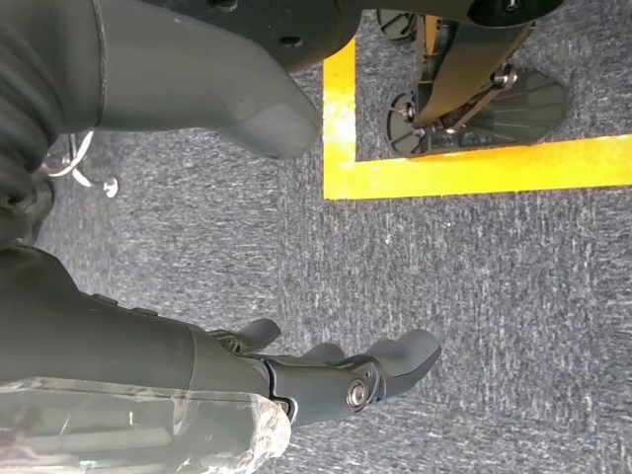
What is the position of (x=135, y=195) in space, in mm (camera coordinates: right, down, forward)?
(-373, -87, 884)

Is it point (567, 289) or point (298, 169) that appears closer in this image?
point (567, 289)

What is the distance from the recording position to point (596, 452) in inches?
18.52

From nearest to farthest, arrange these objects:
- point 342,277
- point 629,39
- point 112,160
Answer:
point 629,39 → point 342,277 → point 112,160

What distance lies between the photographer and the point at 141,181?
0.874 metres

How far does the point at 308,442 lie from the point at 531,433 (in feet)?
1.101

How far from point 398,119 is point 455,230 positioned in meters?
0.168

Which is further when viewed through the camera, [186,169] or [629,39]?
[186,169]

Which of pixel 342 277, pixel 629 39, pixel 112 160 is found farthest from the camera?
pixel 112 160

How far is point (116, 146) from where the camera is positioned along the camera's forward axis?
91.9 cm

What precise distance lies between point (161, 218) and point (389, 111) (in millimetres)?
500

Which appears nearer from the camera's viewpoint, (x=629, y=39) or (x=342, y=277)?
(x=629, y=39)

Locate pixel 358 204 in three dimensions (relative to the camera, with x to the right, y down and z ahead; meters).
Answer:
(0.063, -0.047, 0.624)

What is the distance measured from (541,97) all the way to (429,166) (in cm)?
15.3

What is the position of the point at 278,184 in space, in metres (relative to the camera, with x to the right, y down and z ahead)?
(-0.060, -0.086, 0.699)

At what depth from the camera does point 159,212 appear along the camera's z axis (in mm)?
848

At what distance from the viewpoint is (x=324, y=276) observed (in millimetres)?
656

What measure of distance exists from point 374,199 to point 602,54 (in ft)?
1.031

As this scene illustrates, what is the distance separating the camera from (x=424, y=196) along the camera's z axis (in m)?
0.574

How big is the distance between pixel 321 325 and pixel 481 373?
0.241 metres

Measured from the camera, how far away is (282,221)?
2.285 feet

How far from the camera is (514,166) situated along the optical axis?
0.515m

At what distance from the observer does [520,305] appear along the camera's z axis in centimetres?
51.2
